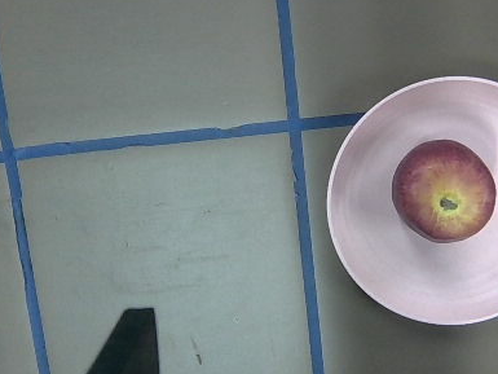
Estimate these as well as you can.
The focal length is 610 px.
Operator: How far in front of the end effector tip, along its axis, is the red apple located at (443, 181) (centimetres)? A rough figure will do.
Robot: I'd say 27 cm.
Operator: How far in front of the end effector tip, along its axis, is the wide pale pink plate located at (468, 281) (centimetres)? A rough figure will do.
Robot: I'd say 33 cm.
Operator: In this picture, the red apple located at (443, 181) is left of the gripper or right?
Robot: Right, that's it.
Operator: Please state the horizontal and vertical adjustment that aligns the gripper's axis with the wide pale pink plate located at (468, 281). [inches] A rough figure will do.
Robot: It's 5 in to the right and 5 in down in the gripper's frame.
